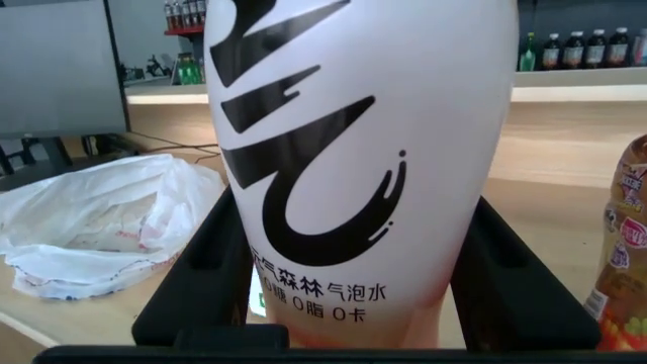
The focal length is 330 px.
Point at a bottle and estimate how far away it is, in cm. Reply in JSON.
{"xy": [353, 152], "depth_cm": 6.3}
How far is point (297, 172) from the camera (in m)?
0.067
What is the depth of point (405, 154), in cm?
6.3
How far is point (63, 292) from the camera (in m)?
0.403
